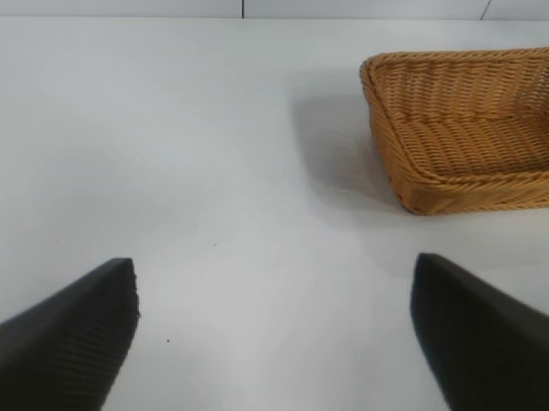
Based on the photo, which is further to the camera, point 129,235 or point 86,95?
point 86,95

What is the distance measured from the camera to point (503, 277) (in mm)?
414

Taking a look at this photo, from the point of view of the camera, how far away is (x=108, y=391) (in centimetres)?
10.8

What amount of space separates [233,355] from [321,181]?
0.665ft

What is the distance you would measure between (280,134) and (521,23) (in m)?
0.493

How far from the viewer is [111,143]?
48.2 centimetres

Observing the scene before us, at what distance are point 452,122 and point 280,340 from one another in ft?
1.124

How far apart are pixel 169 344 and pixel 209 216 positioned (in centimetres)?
12.6

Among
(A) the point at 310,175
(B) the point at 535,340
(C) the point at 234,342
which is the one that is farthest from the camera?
(A) the point at 310,175

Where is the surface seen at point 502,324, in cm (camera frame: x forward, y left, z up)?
(8.2, -4.1, -2.4)

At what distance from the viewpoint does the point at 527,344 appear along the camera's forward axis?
74 millimetres

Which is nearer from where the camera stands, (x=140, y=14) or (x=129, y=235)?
(x=129, y=235)

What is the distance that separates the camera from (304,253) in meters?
0.413

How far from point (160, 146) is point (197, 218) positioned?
0.352 feet

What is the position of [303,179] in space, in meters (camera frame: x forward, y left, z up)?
(0.471, -0.025, 0.017)

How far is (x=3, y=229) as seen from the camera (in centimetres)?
40.5

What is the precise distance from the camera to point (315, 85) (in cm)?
58.0

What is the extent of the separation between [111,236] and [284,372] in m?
0.197

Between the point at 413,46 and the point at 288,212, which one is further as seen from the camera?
the point at 413,46

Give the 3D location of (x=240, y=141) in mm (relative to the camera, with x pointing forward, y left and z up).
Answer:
(499, 45, 60)

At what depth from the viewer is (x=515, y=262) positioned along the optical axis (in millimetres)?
425

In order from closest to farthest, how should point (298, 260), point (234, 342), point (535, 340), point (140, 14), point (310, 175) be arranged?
point (535, 340) → point (234, 342) → point (298, 260) → point (310, 175) → point (140, 14)

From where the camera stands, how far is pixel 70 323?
0.286 feet
